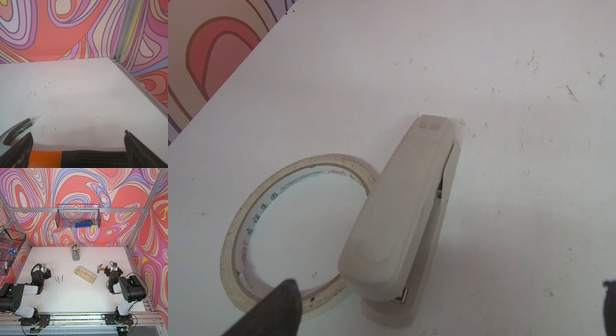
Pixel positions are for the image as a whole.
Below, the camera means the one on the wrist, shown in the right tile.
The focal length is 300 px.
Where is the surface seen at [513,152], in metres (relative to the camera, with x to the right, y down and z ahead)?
(0.083, -0.010, 0.197)

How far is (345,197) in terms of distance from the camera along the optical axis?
0.688 feet

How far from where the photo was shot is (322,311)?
17.7 cm

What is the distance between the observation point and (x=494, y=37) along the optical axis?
26.1 cm

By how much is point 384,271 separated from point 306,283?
0.240 ft

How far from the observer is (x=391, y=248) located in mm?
139

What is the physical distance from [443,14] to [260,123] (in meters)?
0.198

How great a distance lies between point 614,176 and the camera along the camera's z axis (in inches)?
6.68

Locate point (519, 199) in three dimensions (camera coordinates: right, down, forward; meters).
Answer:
(0.079, 0.018, 0.179)

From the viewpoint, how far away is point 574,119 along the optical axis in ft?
0.646

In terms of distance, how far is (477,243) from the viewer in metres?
0.174

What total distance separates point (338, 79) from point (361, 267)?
185 millimetres

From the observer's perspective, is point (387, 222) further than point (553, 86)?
No

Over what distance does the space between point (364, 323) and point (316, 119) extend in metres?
0.149

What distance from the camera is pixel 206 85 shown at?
324mm

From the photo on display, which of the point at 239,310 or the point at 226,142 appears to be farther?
the point at 226,142

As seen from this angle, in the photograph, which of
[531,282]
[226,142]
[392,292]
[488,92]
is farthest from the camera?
[226,142]

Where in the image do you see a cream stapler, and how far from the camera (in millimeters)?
(406, 216), 145 millimeters
